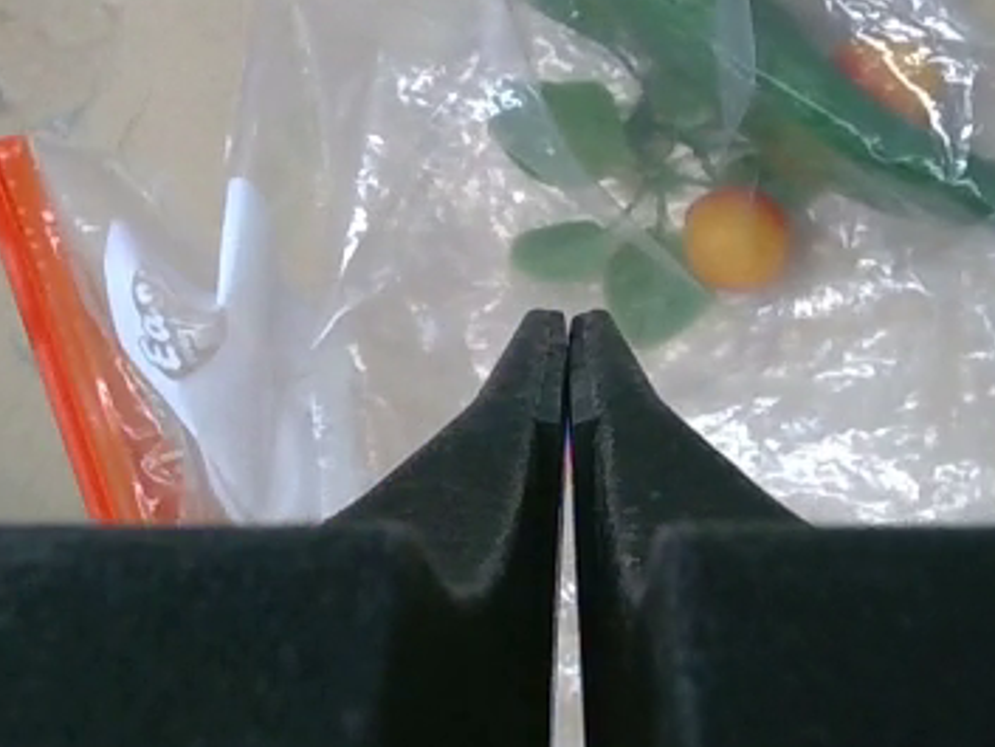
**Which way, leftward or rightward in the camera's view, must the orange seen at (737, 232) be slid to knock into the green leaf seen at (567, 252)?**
Leftward.

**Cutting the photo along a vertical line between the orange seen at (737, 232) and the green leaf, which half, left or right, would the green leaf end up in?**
Left.

